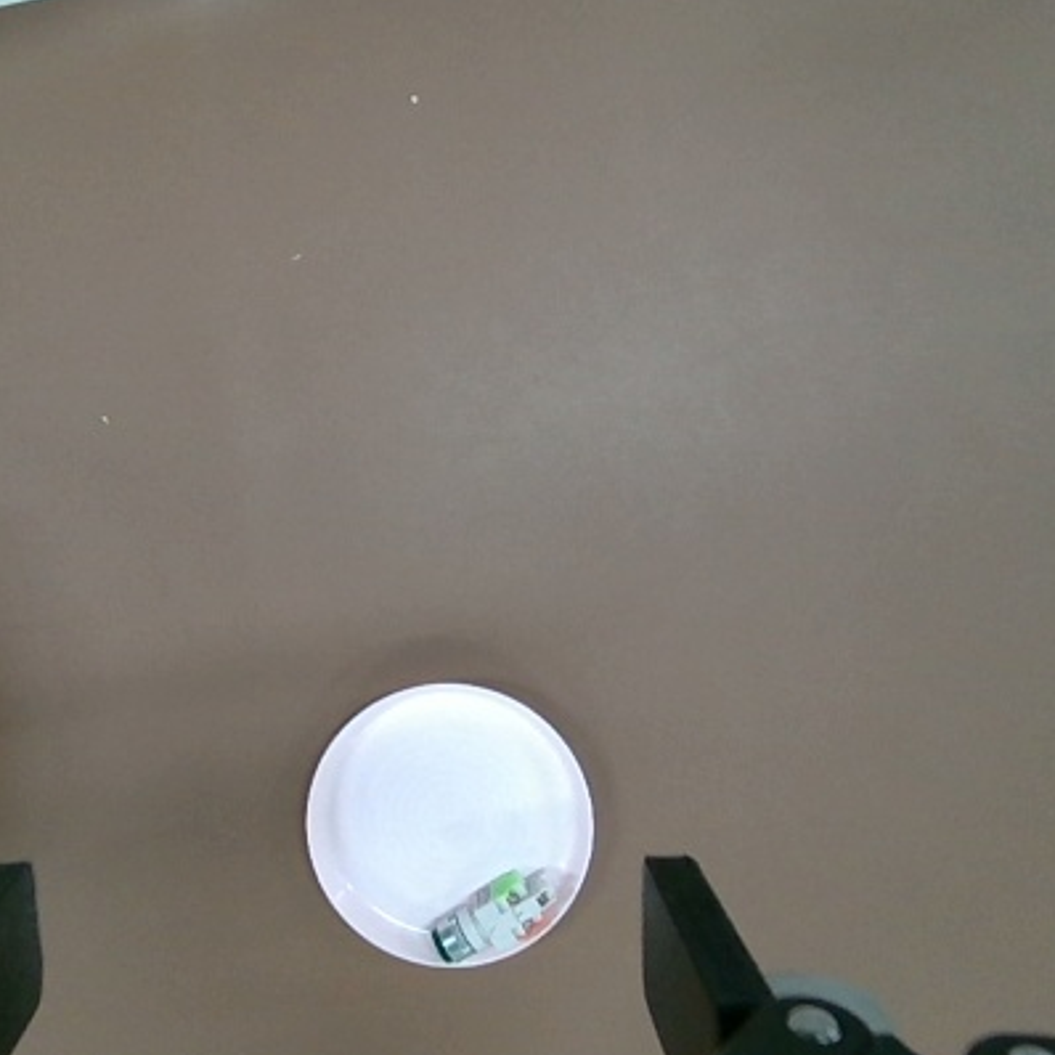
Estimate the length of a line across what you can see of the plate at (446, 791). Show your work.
Actual span ~ 18.2 cm
Edges: (308, 825), (592, 825)
Apparent span = 592 - 308 = 284 px
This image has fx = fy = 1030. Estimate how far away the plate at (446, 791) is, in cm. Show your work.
Distance = focal length * actual span / apparent span = 1030 * 18.2 / 284 = 66.0 cm
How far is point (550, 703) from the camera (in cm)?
66.8
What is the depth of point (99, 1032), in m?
0.69
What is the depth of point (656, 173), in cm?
65.9
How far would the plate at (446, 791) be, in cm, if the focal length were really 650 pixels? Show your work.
Distance = focal length * actual span / apparent span = 650 * 18.2 / 284 = 41.7 cm
